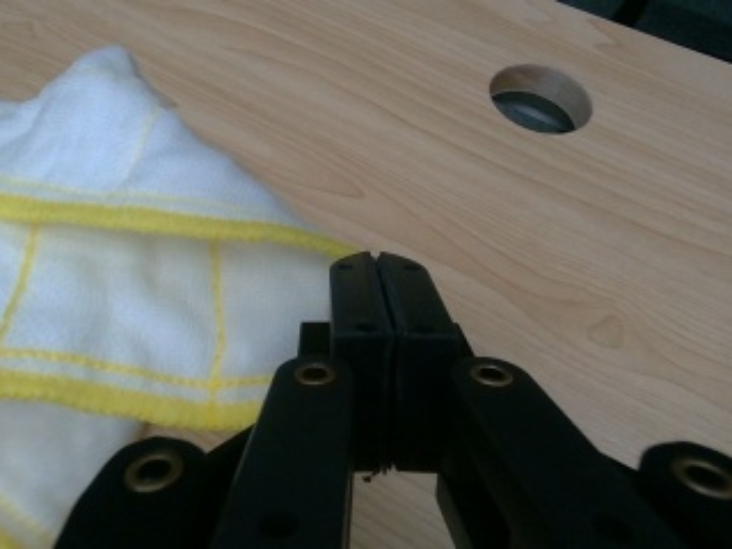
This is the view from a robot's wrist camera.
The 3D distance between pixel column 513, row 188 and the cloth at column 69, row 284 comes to 18 centimetres.
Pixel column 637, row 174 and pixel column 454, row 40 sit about 11 centimetres from each other.
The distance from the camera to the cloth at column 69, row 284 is 9 centimetres.
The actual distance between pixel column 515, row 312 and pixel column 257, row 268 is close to 11 centimetres.
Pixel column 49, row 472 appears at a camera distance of 11 centimetres.
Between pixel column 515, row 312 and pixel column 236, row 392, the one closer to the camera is pixel column 236, row 392.
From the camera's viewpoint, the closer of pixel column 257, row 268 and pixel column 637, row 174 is pixel column 257, row 268.
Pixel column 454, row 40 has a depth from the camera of 27 centimetres.
